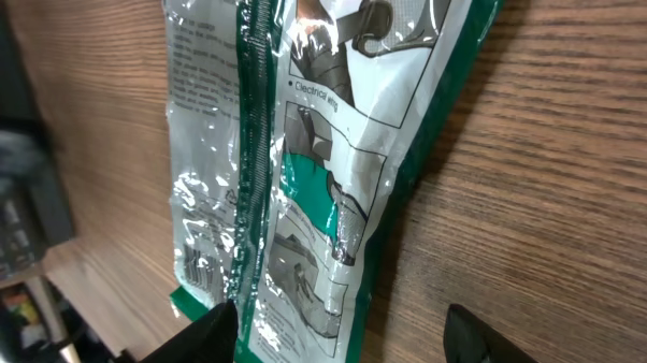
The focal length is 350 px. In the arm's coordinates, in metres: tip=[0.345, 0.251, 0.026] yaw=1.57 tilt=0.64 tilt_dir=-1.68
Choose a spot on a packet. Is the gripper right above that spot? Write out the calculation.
Packet: at (299, 149)
Where the gripper would land: (404, 260)
Offset right in the picture ~ -0.036 m
Offset up in the picture ~ 0.037 m
Picture right, in the arm's axes = (cos(yaw), sin(yaw)) = (cos(1.57), sin(1.57)) = (0.001, 1.000)
Picture up, in the arm's axes = (-sin(yaw), cos(yaw)) = (-1.000, 0.001)
Move = offset right * picture right + offset up * picture up = -0.036 * (0.001, 1.000) + 0.037 * (-1.000, 0.001) = (-0.037, -0.036) m
Target = tip + move = (0.345, 0.251) + (-0.037, -0.036) = (0.308, 0.215) m
Distance to move = sqrt((-0.037)**2 + (-0.036)**2) = 0.052 m
Lined up (within 0.02 m)? 0.052 >= 0.02, so no
